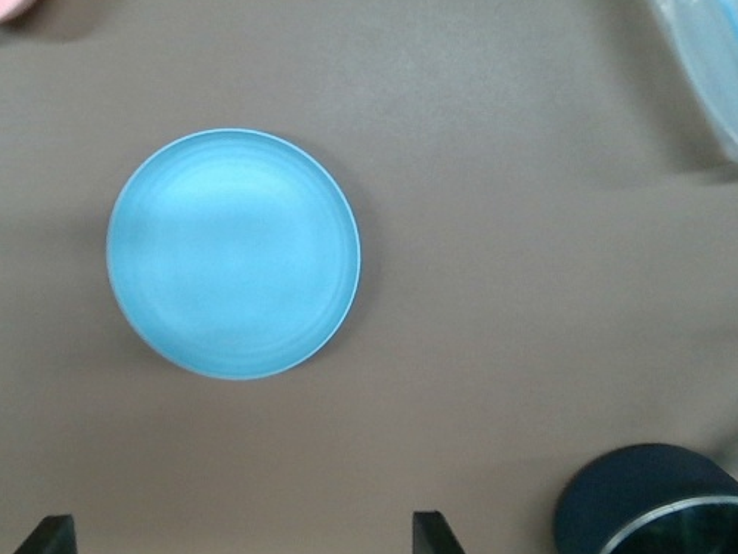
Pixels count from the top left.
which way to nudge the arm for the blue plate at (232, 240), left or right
left

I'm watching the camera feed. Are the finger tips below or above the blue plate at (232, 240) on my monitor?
below

